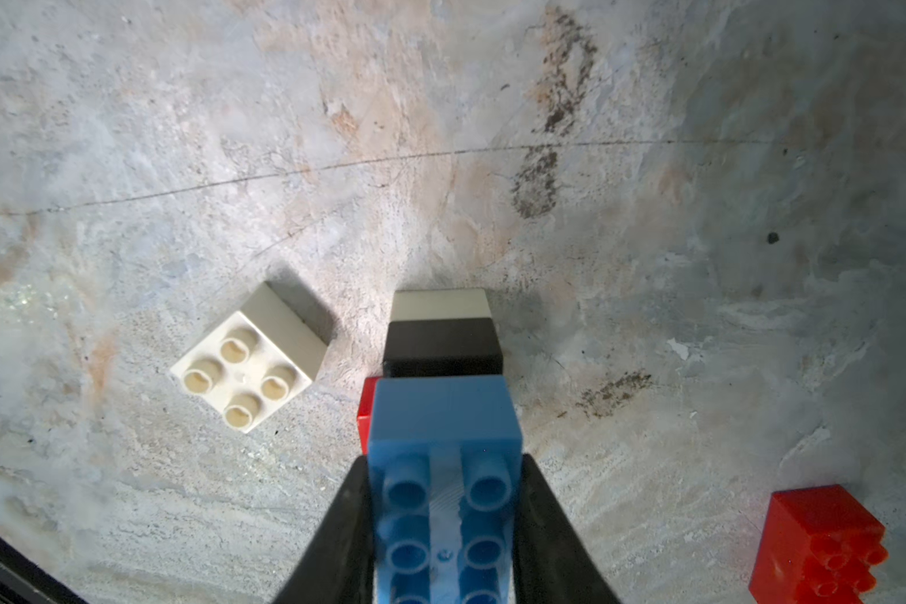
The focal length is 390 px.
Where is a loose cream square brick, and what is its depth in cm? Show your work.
Location: (247, 368)
Opposite edges: (217, 324), (288, 400)
Size in the image = √((288 − 217)² + (400 − 324)²) = 104 px
Real size ≈ 3.0 cm
Distance = focal length × real size ÷ size in the image = 390 × 3.0 ÷ 104 = 11.2 cm
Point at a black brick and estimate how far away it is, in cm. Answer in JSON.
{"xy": [443, 346], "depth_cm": 10.9}
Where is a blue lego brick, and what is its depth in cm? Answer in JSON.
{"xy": [446, 452], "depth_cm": 8.1}
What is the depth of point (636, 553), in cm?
18.5
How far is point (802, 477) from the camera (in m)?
0.17
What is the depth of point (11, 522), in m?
0.16
